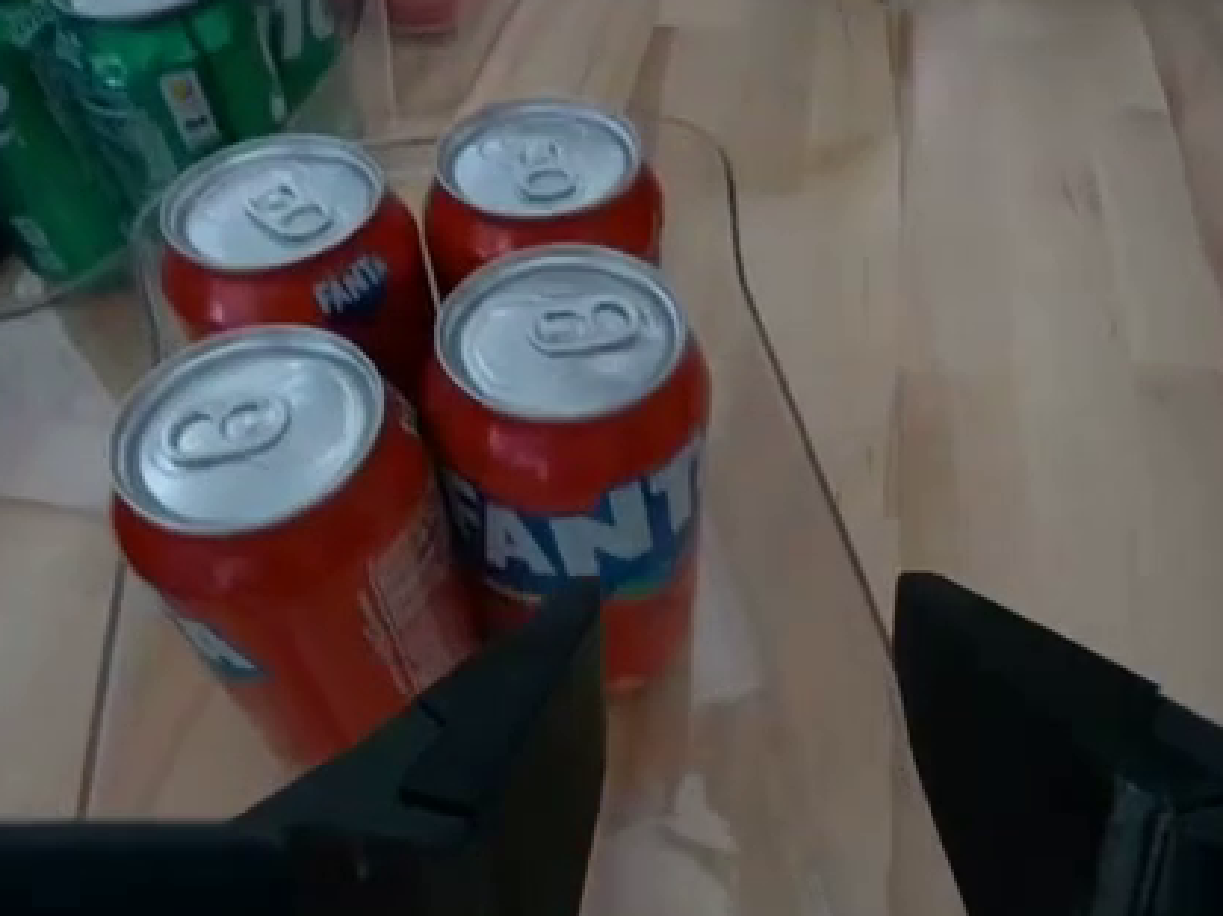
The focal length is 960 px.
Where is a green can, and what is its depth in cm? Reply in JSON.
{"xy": [158, 36], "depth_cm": 30.4}
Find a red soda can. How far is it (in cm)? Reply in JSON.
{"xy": [545, 178], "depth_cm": 24.0}
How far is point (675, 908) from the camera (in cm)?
25.2
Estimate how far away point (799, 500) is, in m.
0.34
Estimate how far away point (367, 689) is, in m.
0.21
